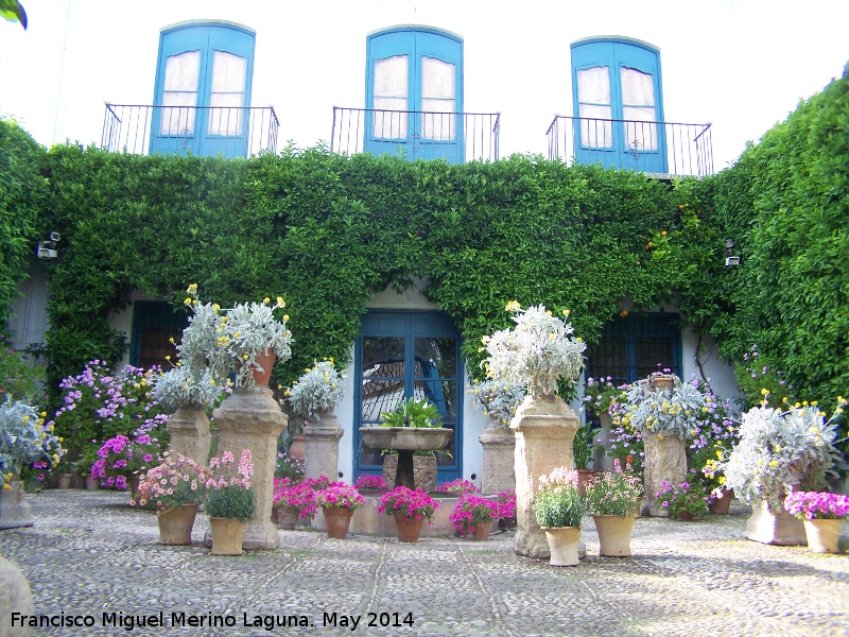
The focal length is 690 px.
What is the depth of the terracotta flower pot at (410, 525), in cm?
584.4
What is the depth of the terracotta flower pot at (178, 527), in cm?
500.8
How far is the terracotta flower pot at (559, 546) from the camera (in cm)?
462.1
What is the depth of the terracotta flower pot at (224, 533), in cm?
473.8
